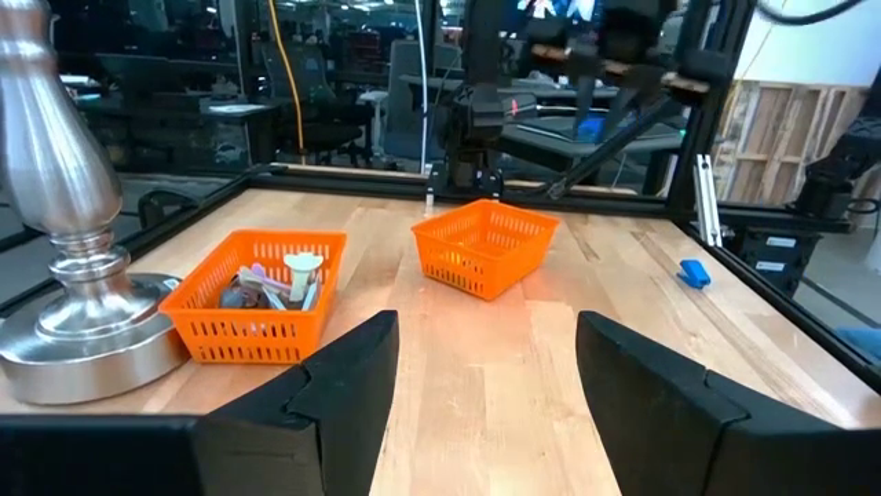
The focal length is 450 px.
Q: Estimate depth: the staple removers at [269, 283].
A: about 39.7 cm
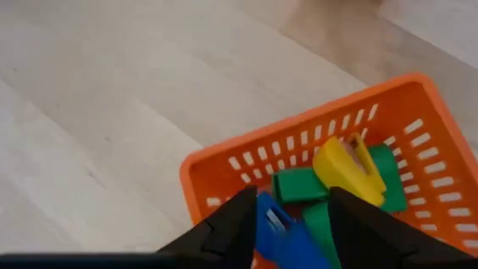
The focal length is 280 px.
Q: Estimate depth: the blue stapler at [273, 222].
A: about 13.2 cm
